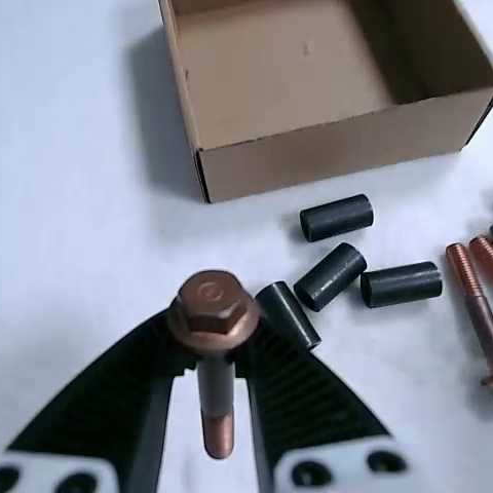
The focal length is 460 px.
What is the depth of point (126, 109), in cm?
29.8
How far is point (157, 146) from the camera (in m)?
0.28
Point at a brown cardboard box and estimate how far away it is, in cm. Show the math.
Location: (336, 139)
Edges: (180, 103), (483, 40)
Size in pixels = √((483 − 180)² + (103 − 40)²) = 309 px
Actual size ≈ 15.2 cm
Distance from the camera = focal length × actual size ÷ size in pixels = 460 × 15.2 ÷ 309 = 22.6 cm
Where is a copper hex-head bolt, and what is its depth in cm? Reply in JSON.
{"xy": [214, 306], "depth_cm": 10.5}
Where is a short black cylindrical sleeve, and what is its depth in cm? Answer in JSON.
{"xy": [288, 314], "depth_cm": 21.6}
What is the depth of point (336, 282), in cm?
22.3
